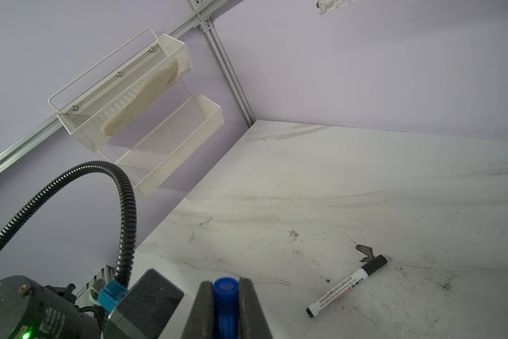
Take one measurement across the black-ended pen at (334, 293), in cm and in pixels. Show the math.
True size ≈ 13.7 cm
Edge pixels: (308, 314), (384, 257)
Size in the image = √((384 - 308)² + (314 - 257)²) = 95 px
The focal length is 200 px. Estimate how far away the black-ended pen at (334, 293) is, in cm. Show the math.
Depth = focal length × true size / size in the image = 200 × 13.7 / 95 = 28.8 cm
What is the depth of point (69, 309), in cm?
15.6
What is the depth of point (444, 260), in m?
0.27
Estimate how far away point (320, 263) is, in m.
0.35
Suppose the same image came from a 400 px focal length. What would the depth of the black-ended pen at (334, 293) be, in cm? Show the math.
Depth = focal length × true size / size in the image = 400 × 13.7 / 95 = 57.7 cm
